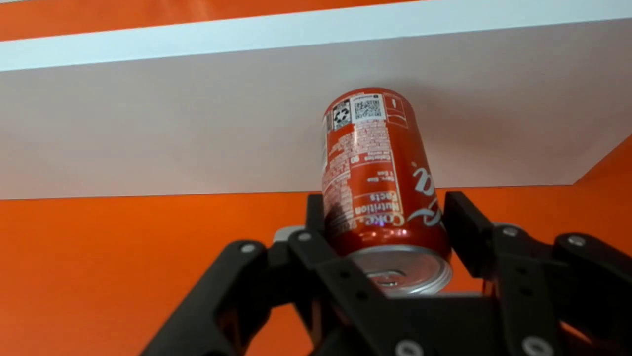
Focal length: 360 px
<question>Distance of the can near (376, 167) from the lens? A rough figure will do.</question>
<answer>16 cm</answer>
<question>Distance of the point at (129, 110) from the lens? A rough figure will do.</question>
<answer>26 cm</answer>
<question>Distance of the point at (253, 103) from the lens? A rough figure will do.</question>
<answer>25 cm</answer>
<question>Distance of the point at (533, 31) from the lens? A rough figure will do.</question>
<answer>19 cm</answer>
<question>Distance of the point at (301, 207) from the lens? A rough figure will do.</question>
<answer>39 cm</answer>
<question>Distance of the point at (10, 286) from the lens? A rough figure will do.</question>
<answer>40 cm</answer>
